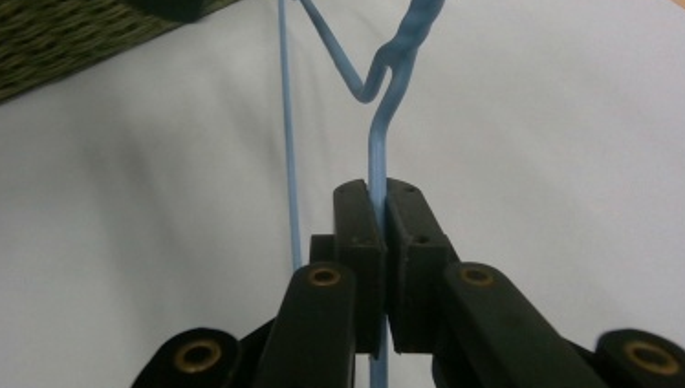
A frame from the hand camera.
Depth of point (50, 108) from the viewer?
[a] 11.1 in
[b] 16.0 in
[a] 11.1 in

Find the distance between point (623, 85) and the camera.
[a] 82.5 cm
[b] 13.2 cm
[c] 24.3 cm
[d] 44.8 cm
[c] 24.3 cm

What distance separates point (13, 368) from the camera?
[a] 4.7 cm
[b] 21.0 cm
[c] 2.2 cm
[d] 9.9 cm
[b] 21.0 cm

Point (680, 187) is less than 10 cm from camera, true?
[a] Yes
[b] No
[b] No

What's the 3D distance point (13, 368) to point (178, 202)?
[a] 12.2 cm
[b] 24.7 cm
[a] 12.2 cm

